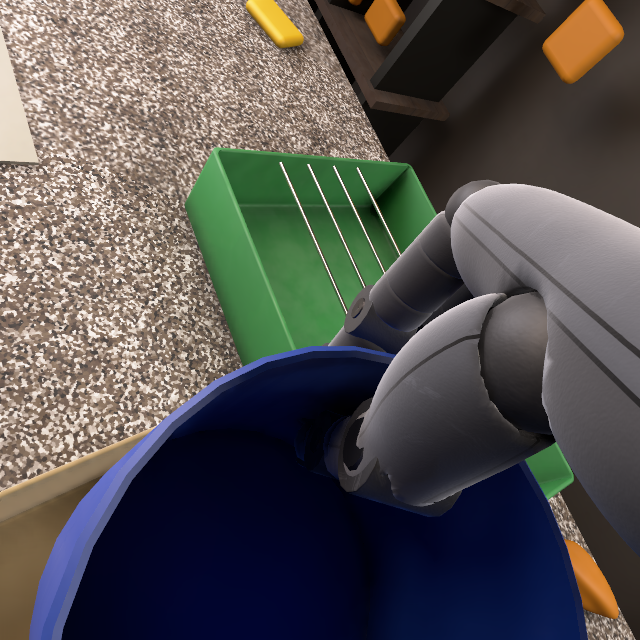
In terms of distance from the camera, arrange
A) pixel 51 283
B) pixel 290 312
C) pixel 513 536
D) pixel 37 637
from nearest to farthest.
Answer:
pixel 37 637 → pixel 513 536 → pixel 51 283 → pixel 290 312

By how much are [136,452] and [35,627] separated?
1.97 inches

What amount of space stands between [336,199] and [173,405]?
1.694 ft

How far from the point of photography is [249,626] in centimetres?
17.5

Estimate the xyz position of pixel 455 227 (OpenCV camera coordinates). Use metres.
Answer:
(0.032, -0.022, 0.120)

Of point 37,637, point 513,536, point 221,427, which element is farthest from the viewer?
point 221,427

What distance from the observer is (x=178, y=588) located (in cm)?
16.8

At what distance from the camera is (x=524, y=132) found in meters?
1.70

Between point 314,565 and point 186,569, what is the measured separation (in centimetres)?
4.9

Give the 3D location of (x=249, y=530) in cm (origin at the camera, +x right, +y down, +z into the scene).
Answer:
(-2.6, 7.7, 18.6)

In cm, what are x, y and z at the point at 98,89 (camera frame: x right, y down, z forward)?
(-35.6, -37.0, 81.9)

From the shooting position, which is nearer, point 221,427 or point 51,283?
point 221,427

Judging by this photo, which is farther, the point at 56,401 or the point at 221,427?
the point at 56,401

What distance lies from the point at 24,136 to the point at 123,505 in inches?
27.90

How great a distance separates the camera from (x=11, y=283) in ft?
2.01

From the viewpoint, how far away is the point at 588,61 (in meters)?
1.27

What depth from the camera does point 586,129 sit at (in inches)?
61.02

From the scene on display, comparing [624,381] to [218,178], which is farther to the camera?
[218,178]

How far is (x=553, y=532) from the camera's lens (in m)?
0.13

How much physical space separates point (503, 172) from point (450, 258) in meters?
1.82

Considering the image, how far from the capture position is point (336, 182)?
91.5 cm

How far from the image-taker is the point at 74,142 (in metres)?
0.75

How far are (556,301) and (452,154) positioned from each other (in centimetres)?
200.1
